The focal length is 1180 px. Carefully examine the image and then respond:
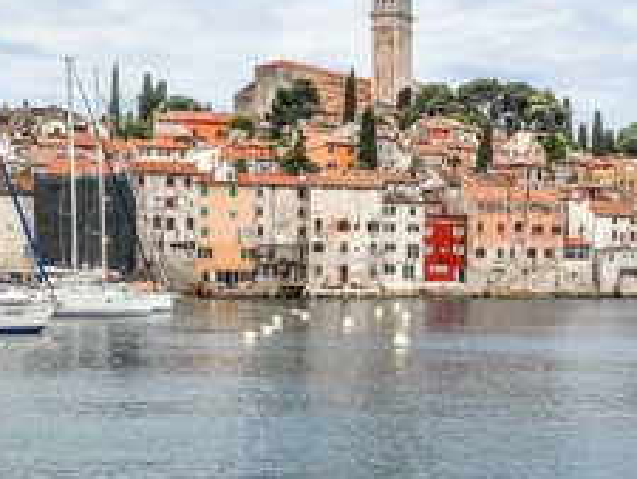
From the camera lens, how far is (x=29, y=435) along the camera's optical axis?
35.7 m

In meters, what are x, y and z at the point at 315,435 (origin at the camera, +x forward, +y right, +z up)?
(35.24, -0.07, -5.82)

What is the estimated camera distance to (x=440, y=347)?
67.2 metres

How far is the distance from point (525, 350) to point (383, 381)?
1878 centimetres

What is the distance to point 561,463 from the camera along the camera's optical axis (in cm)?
2992

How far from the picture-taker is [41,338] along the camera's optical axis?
74.2m

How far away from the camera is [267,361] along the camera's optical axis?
192 feet

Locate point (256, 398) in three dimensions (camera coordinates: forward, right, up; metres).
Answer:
(44.13, -2.25, -5.88)

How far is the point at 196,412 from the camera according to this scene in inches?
1594

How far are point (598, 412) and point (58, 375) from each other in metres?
24.3

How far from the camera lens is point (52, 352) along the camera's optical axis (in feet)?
210

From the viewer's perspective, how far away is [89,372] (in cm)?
5384

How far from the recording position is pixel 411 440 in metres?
33.8

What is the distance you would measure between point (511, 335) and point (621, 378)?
25630mm

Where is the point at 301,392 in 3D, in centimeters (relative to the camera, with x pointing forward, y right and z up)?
(4588, -62, -591)

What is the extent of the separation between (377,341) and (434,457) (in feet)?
131
